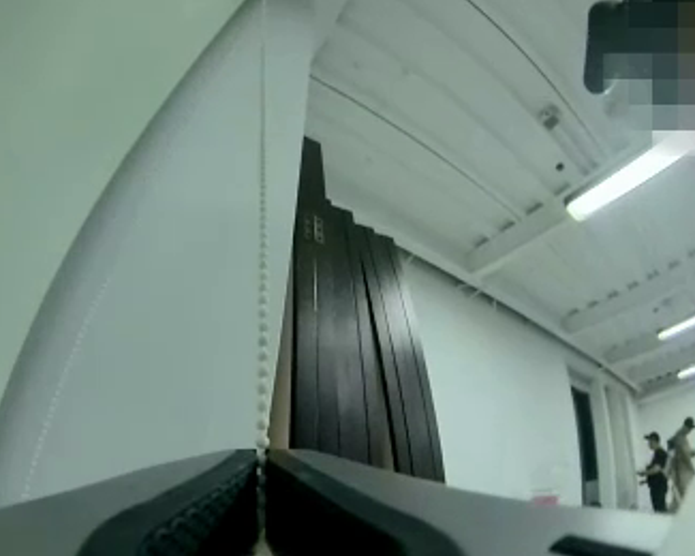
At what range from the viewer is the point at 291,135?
50.7 cm

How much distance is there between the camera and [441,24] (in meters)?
1.299

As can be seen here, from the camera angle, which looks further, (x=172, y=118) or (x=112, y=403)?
(x=172, y=118)

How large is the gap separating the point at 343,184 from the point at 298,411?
6.146 ft

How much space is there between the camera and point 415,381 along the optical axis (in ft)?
2.203

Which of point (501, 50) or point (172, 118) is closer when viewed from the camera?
point (172, 118)

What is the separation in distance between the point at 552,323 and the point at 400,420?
11.642 ft

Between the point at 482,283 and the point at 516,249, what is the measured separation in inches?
18.42

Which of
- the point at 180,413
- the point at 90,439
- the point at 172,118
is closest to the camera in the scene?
the point at 90,439

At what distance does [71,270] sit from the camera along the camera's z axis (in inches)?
8.52

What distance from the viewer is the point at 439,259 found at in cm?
248.3

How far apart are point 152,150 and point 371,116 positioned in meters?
1.591

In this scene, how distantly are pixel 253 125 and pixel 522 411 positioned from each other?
306.1cm

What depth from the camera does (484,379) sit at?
96.44 inches

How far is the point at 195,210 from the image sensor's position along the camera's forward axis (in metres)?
0.327

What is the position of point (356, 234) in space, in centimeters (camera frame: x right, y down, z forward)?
(2.2, -10.3, 76.8)

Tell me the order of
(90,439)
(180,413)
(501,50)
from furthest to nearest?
1. (501,50)
2. (180,413)
3. (90,439)

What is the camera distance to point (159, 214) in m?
0.297

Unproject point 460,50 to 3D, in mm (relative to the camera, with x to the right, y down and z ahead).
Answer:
(594, -1072, 1404)

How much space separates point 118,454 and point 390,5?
173.6 centimetres

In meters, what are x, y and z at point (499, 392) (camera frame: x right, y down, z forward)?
(1.241, 0.887, 2.520)

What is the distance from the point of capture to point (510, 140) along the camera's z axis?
5.974 ft

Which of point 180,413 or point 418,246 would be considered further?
point 418,246
